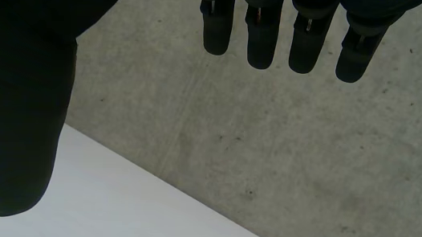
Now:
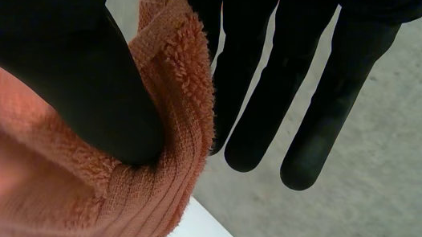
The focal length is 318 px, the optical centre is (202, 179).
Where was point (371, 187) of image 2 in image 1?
out of view
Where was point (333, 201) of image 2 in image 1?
out of view
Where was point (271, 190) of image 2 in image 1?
[360, 215]
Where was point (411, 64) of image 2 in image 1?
out of view
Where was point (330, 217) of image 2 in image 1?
out of view
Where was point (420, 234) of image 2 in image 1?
out of view
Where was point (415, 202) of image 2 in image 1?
out of view
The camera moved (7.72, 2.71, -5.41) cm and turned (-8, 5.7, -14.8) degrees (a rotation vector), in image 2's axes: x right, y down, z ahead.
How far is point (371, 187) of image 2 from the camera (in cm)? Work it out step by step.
Match in image 1: out of view, so can't triangulate
Estimated depth ≈ 65.1 cm
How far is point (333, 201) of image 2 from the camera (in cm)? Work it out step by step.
Match in image 1: out of view, so can't triangulate
Estimated depth ≈ 68.0 cm
